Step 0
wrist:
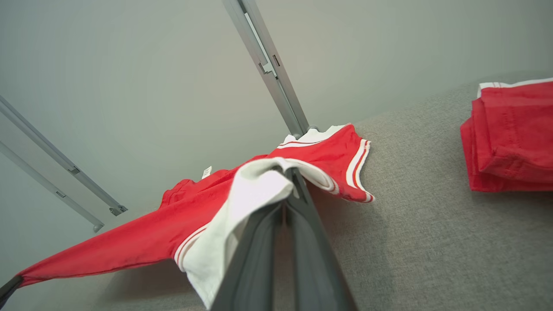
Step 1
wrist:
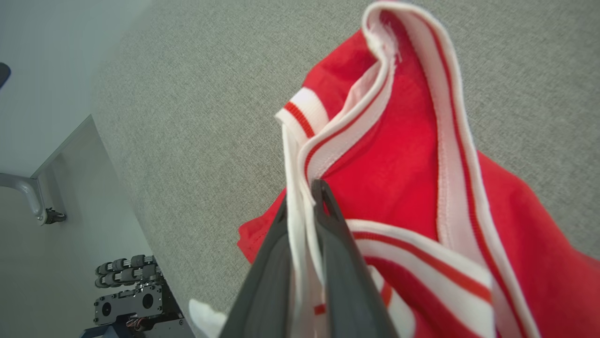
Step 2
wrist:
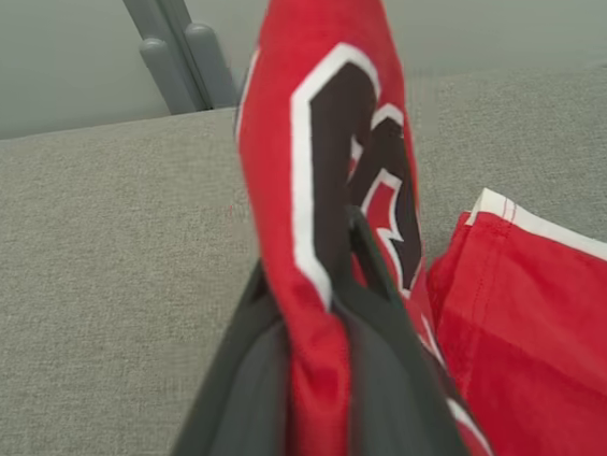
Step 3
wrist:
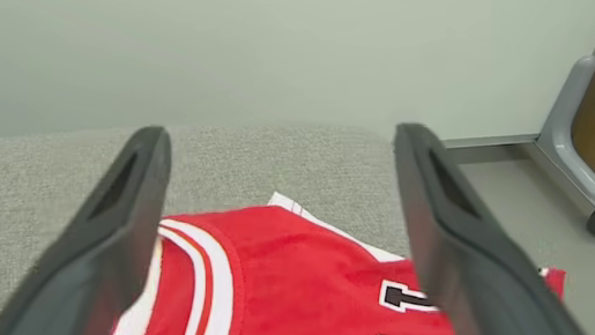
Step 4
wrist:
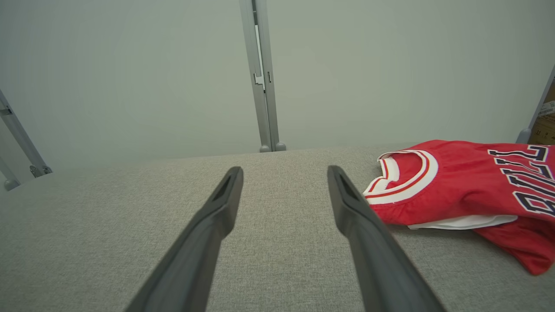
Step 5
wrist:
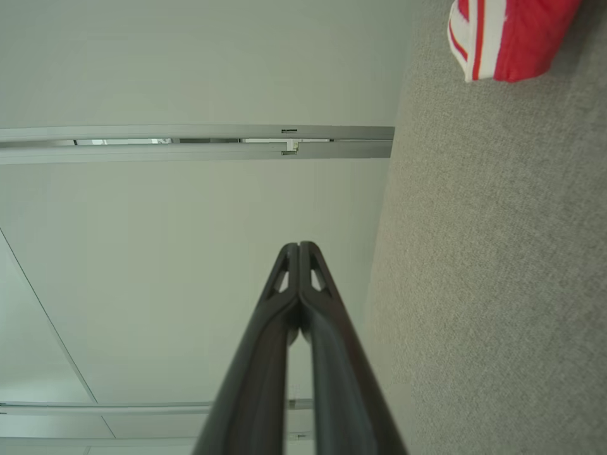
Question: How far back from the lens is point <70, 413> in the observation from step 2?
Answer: roughly 27.1 cm

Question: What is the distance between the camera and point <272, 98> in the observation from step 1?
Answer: roughly 16.5 cm

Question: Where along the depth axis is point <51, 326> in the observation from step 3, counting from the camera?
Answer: roughly 7.1 cm

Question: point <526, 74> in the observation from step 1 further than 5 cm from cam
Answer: yes

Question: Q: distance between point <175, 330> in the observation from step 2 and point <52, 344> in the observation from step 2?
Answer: roughly 7.1 cm

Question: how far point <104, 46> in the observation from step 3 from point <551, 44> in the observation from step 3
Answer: roughly 59.4 cm

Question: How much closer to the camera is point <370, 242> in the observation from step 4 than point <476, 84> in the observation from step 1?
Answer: 5.4 cm

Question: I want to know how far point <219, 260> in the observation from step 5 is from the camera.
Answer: roughly 73.1 cm

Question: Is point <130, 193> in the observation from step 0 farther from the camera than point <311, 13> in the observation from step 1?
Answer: yes

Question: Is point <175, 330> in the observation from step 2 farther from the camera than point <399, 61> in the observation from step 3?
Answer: no

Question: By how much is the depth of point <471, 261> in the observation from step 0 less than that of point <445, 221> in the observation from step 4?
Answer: 7.5 cm

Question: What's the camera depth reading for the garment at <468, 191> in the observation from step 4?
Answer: roughly 20.8 cm

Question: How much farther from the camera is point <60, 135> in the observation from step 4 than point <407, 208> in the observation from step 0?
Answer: 52.1 cm

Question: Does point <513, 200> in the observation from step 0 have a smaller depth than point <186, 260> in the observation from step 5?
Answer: yes

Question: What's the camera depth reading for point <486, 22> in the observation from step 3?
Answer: roughly 74.2 cm

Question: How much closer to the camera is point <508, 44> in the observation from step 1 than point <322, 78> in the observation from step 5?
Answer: 49.0 cm

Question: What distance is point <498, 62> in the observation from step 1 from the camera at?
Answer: roughly 12.4 cm

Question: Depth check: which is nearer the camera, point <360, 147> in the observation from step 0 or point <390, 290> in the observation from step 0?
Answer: point <390, 290> in the observation from step 0

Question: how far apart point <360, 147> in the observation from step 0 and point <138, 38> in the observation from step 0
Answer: roughly 62.9 cm

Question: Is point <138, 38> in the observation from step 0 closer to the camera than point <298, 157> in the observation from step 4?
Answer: no

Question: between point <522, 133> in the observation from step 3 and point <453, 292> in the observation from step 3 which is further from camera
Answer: point <522, 133> in the observation from step 3

